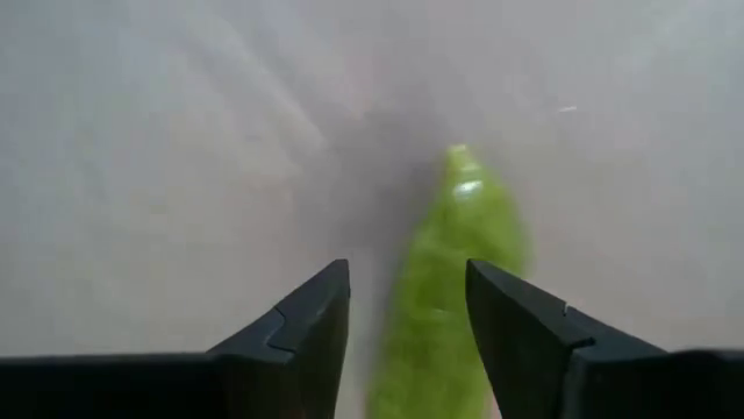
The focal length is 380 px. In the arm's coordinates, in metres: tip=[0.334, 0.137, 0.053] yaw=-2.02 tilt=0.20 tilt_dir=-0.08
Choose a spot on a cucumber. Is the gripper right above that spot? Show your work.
Cucumber: pixel (448, 285)
Spot straight below the gripper: (411, 228)
Offset right in the image ≈ 0.015 m
Offset up in the image ≈ -0.023 m
Image right, in the arm's axes = (cos(yaw), sin(yaw)) = (cos(-2.02), sin(-2.02)) = (-0.434, -0.901)
Image up, in the arm's axes = (-sin(yaw), cos(yaw)) = (0.901, -0.434)
Move = offset right · image right + offset up · image up = 0.015 · (-0.434, -0.901) + (-0.023) · (0.901, -0.434) = (-0.027, -0.004) m
New position = tip + move = (0.334, 0.137) + (-0.027, -0.004) = (0.307, 0.133) m
Length of the move = √((-0.027)² + (-0.004)²) = 0.027 m
Lined up (within 0.02 m)? 0.027 ≥ 0.02, so no
